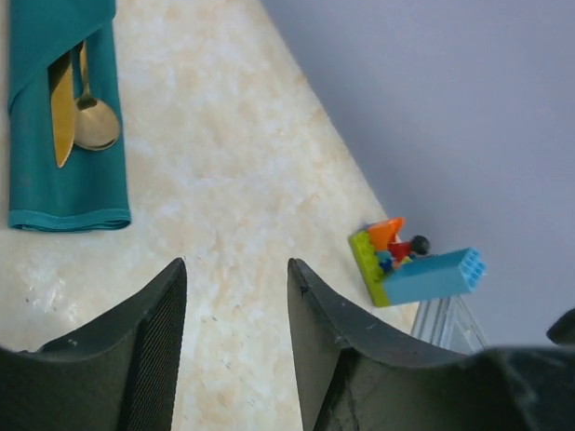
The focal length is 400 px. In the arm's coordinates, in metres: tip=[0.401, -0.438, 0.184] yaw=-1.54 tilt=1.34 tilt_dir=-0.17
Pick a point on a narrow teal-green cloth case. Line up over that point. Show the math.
Narrow teal-green cloth case: at (70, 198)
Where the gripper would land: (74, 320)
Gap right in the picture ≈ -0.022 m
Gap up in the picture ≈ 0.078 m
Picture right, in the arm's axes = (cos(yaw), sin(yaw)) = (cos(-1.54), sin(-1.54)) = (0.031, -1.000)
Picture up, in the arm's axes = (-sin(yaw), cos(yaw)) = (1.000, 0.031)
Move = gap right * picture right + gap up * picture up = -0.022 * (0.031, -1.000) + 0.078 * (1.000, 0.031) = (0.077, 0.024) m
New position = tip + move = (0.401, -0.438) + (0.077, 0.024) = (0.478, -0.414) m
Length of the move = sqrt(0.077^2 + 0.024^2) = 0.081 m
Lined up before the move (within 0.02 m)? 0.081 >= 0.02, so no
